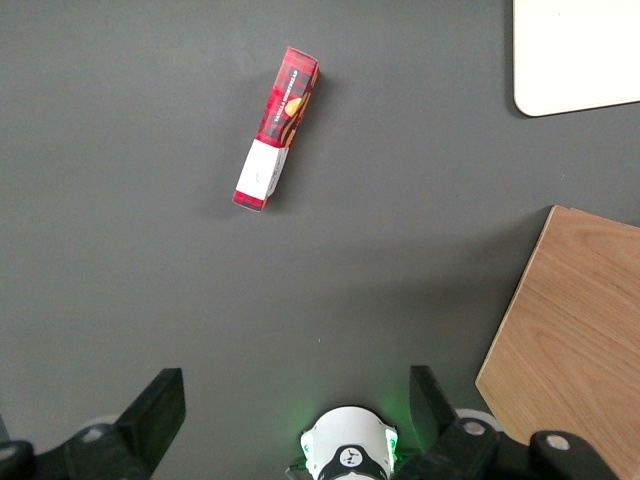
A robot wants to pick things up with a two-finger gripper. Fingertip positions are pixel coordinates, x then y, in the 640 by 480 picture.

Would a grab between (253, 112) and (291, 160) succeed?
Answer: Yes

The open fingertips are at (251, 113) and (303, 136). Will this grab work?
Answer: Yes

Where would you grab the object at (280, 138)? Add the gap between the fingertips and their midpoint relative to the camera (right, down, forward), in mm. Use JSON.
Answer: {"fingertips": [[254, 125], [293, 142]], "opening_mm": 56, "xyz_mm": [-66, -152, 528]}

